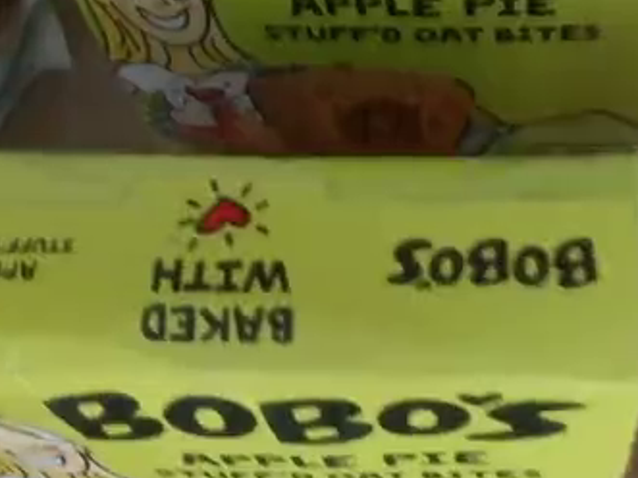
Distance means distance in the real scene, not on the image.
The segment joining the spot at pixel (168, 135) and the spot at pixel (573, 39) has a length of 134 mm.
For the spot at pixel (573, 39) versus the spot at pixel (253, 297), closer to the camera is the spot at pixel (253, 297).
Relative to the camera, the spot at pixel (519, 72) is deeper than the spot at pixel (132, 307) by 97 mm.
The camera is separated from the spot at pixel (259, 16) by 304 mm.
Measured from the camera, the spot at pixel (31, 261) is 224 mm away.
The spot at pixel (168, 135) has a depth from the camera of 368 mm.
